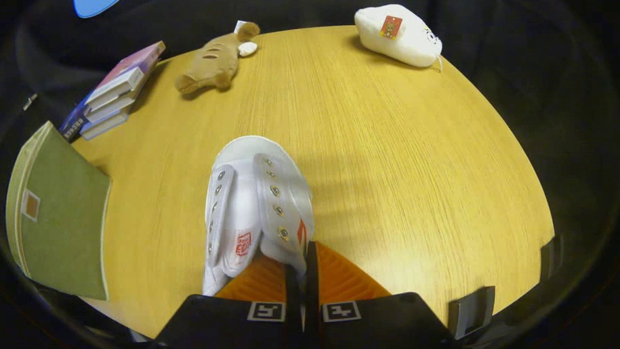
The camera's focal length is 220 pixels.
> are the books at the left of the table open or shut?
They look shut.
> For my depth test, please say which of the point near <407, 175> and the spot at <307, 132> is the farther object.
spot at <307, 132>
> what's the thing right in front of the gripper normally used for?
It's a shoe, so it's worn on the foot for walking.
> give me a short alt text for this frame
Gripper at a white shoe on a wooden table
